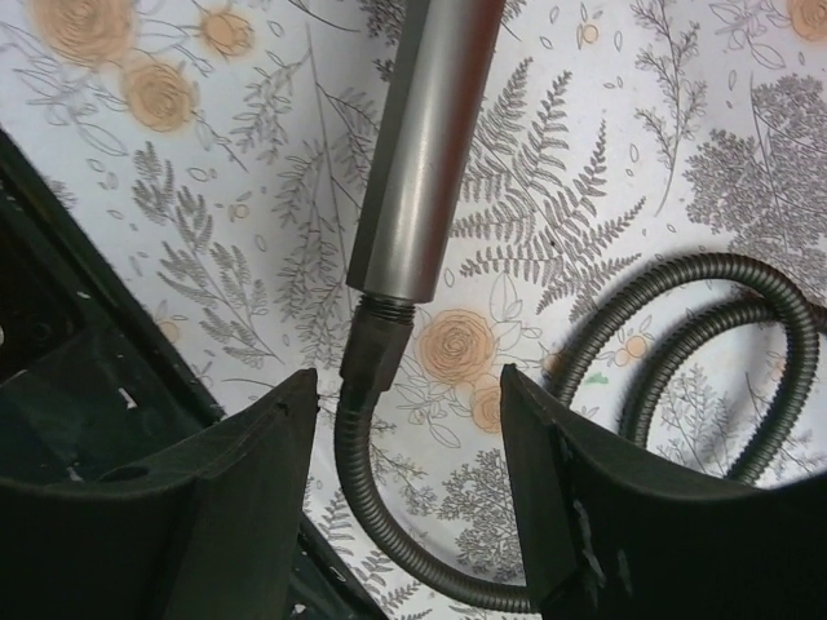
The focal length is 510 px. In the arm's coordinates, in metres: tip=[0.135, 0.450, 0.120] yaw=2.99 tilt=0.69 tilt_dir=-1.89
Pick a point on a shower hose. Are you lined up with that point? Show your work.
Shower hose: pixel (777, 300)
Where the gripper would land if lowered vertically: (400, 357)
Gap right in the picture ≈ 0.198 m
Gap up in the picture ≈ 0.006 m
Picture right, in the arm's axes = (cos(yaw), sin(yaw)) = (cos(2.99), sin(2.99)) = (-0.989, 0.151)
Picture up, in the arm's axes = (-sin(yaw), cos(yaw)) = (-0.151, -0.989)
Move = gap right * picture right + gap up * picture up = 0.198 * (-0.989, 0.151) + 0.006 * (-0.151, -0.989) = (-0.197, 0.024) m
Goal = tip + move = (0.135, 0.450) + (-0.197, 0.024) = (-0.062, 0.474) m
Distance to move = sqrt((-0.197)^2 + 0.024^2) = 0.198 m
Lined up (within 0.02 m)? 0.198 >= 0.02, so no
